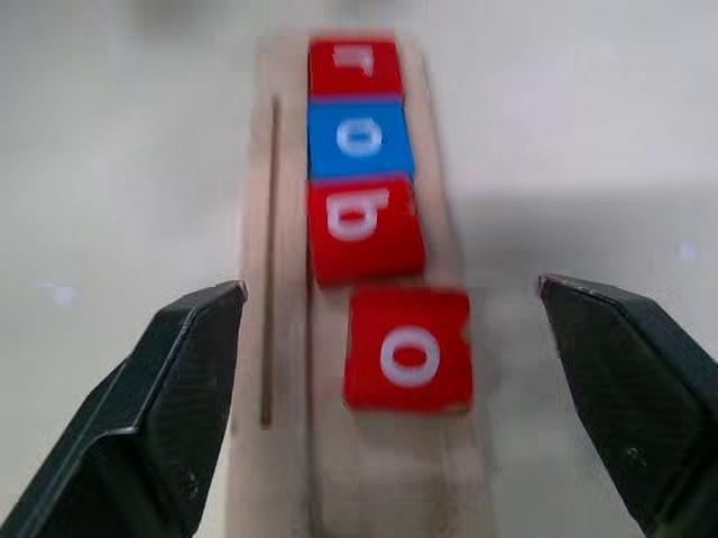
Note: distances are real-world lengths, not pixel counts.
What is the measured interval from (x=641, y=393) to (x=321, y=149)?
4.09 inches

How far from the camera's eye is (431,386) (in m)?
0.104

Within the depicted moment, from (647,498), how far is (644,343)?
23 mm

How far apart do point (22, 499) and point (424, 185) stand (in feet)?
0.387

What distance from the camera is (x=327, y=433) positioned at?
0.345 ft

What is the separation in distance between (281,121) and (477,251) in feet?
0.250

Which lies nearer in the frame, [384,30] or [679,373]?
[679,373]

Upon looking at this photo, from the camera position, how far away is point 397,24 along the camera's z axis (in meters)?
0.170

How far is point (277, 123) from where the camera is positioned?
0.477ft

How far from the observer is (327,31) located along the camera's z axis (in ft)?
0.531

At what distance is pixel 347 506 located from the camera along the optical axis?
0.100 m

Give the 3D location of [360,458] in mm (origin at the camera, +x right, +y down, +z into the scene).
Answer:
(2, 45, 103)

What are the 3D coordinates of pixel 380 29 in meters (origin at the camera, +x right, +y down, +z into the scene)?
(0.011, -0.091, 0.168)

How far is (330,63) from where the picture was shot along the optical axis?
0.497 ft

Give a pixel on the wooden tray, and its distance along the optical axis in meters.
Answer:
[260, 337], 0.116 meters

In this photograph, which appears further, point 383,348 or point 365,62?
point 365,62

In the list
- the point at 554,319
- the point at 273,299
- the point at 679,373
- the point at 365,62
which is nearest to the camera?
the point at 679,373

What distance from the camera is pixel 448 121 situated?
154 mm
